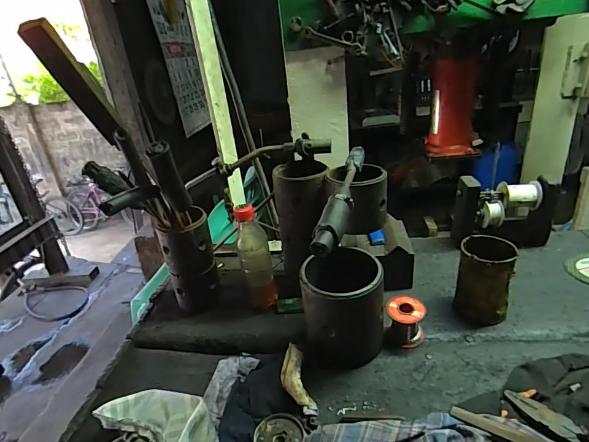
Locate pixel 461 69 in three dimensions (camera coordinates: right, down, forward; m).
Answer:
(0.404, -0.367, 0.885)

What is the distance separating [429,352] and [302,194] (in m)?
0.29

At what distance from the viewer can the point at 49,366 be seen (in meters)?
2.25

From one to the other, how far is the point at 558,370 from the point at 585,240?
399 mm

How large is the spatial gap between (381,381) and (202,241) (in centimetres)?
33.6

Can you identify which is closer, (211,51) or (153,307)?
(211,51)

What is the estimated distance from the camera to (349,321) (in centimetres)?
46.7

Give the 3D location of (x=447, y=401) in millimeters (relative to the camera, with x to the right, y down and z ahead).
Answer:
(191, 226, 456)

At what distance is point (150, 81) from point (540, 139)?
71.36 inches

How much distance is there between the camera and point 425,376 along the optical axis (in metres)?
0.49

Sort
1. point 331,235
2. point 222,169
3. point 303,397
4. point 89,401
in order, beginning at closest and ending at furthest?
point 331,235, point 303,397, point 89,401, point 222,169

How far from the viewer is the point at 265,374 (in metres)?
0.49

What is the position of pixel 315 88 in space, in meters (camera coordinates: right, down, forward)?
(0.046, -0.291, 0.798)

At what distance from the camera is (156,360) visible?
566 millimetres

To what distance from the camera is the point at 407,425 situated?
0.42 m

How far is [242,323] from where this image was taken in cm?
62.0

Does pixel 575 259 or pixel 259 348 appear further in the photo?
pixel 575 259

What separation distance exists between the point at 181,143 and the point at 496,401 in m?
2.27

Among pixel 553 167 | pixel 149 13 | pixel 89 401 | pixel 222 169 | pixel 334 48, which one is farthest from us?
pixel 149 13

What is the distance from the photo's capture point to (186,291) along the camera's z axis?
0.62m

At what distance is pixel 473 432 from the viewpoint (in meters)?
0.41

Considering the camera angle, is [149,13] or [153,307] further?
[149,13]

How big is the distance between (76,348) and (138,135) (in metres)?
1.45
